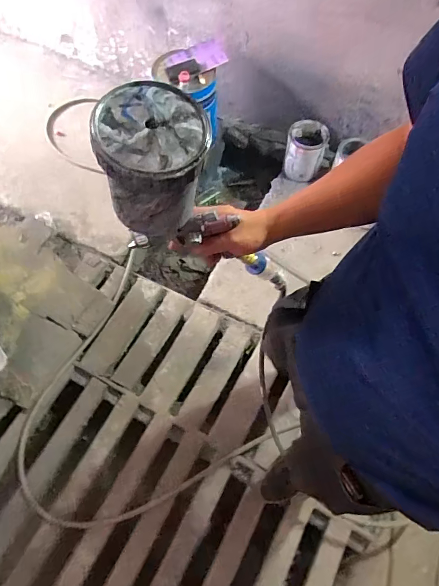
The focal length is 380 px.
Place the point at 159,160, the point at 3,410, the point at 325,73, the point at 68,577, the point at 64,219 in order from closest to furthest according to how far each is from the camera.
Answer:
the point at 159,160 < the point at 68,577 < the point at 3,410 < the point at 325,73 < the point at 64,219

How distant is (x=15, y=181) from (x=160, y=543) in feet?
5.387

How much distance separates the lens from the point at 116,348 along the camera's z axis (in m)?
1.449

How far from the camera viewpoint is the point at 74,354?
4.665 ft

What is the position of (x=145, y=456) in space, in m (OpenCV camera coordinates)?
(-0.244, 0.538, 1.257)

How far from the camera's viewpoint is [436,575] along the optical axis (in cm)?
114.9

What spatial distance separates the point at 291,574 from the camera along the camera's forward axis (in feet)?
3.721

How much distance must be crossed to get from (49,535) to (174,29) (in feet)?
6.755

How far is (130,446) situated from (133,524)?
22.6cm

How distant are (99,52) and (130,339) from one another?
1.655m

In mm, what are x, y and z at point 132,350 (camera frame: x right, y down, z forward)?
(-328, 215, 1433)

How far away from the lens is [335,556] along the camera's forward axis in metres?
1.139

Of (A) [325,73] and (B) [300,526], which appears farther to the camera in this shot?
(A) [325,73]

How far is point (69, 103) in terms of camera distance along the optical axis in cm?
200.1

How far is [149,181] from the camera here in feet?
0.994

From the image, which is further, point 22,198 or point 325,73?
point 22,198

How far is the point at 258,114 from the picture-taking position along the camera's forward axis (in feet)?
6.192

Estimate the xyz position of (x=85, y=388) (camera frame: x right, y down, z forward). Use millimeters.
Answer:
(-490, 348, 1393)

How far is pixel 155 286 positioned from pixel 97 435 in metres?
0.589

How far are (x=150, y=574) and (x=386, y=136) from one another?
1299mm

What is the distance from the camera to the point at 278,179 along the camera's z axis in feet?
5.791

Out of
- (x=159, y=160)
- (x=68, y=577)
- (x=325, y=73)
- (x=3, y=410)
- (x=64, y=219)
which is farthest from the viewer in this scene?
(x=64, y=219)

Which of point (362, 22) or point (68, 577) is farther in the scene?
point (362, 22)
